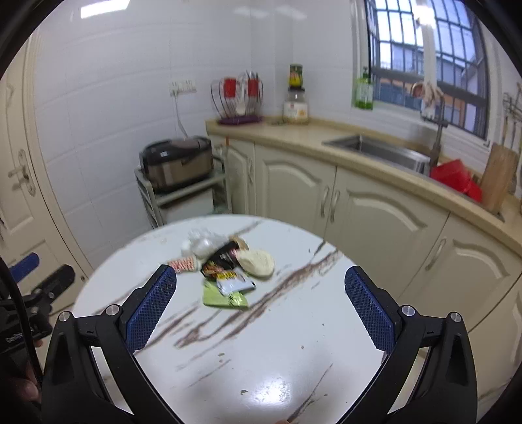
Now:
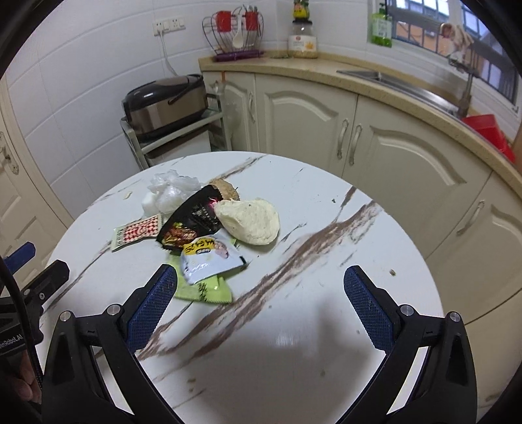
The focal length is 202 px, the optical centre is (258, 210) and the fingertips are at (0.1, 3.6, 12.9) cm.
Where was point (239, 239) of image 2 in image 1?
[250, 272]
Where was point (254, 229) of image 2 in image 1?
[260, 266]
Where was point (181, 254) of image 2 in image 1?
[216, 279]
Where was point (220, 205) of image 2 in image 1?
[239, 253]
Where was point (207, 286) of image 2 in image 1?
[233, 297]
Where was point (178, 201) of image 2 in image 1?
[211, 249]
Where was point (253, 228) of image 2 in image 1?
[259, 266]
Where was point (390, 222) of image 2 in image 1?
[347, 262]
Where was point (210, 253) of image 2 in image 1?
[234, 279]
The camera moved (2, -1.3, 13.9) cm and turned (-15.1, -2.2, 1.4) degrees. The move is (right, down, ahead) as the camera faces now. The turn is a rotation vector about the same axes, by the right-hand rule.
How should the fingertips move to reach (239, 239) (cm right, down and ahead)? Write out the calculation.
Same point in image 1: (250, 272)
Lens distortion: too large to triangulate
Estimated depth ≈ 19.7 cm
Right of the camera = (x - centre x) · depth / focal length = (239 - 258) · 19.7 / 202 = -1.9 cm
Down from the camera = (y - centre y) · depth / focal length = (239 - 210) · 19.7 / 202 = 2.8 cm
From the fingertips = (right, down, depth) - fingertips = (-1.9, 2.8, 19.7) - (0.1, 3.6, 12.9) = (-2.0, -0.8, 6.8) cm
Is that point where the fingertips would close? no
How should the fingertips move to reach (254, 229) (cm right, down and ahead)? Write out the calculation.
Same point in image 1: (260, 266)
Lens distortion: too large to triangulate
Estimated depth ≈ 18.8 cm
Right of the camera = (x - centre x) · depth / focal length = (254 - 258) · 18.8 / 202 = -0.4 cm
Down from the camera = (y - centre y) · depth / focal length = (229 - 210) · 18.8 / 202 = 1.8 cm
From the fingertips = (right, down, depth) - fingertips = (-0.4, 1.8, 18.8) - (0.1, 3.6, 12.9) = (-0.5, -1.8, 5.9) cm
Is that point where the fingertips would close? no
